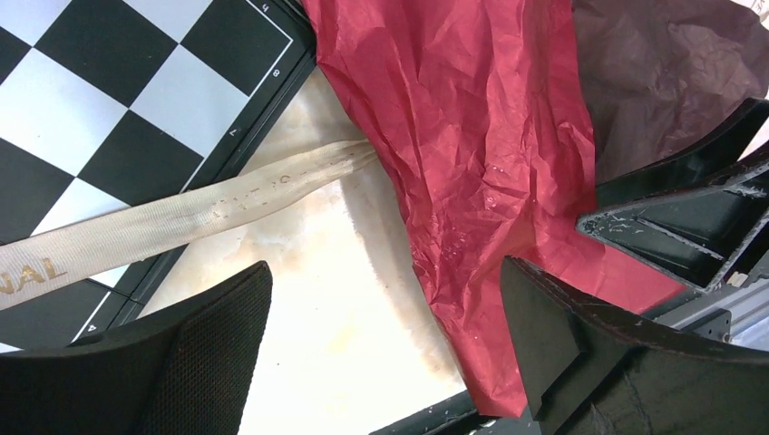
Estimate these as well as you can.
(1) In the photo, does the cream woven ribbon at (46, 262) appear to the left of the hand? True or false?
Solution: true
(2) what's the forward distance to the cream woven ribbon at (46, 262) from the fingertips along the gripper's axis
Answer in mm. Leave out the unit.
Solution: 7
